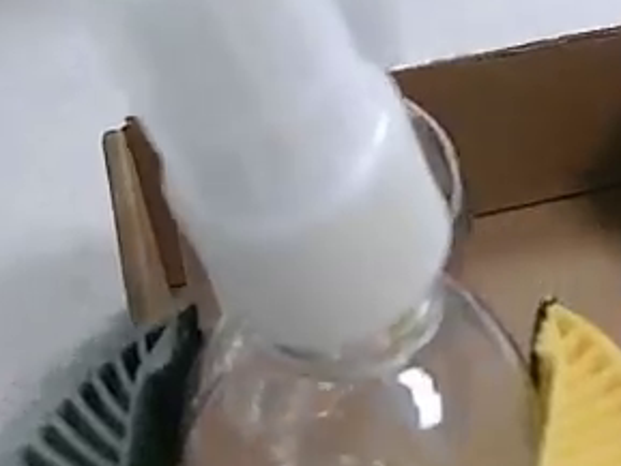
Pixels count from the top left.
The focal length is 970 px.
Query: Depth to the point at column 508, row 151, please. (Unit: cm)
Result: From where the picture was taken, the point at column 508, row 151 is about 27.0 cm away.
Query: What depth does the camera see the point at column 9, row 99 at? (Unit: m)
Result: From the viewpoint of this photo, the point at column 9, row 99 is 0.355 m away.
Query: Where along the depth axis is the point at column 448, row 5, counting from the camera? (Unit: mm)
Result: In this image, the depth of the point at column 448, row 5 is roughly 403 mm.
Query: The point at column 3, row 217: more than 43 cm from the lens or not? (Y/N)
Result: N
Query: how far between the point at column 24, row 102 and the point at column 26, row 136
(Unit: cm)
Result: From the point at column 24, row 102 to the point at column 26, row 136 it is 2.5 cm.
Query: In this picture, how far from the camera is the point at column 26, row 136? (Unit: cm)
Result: The estimated depth of the point at column 26, row 136 from the camera is 33.4 cm.
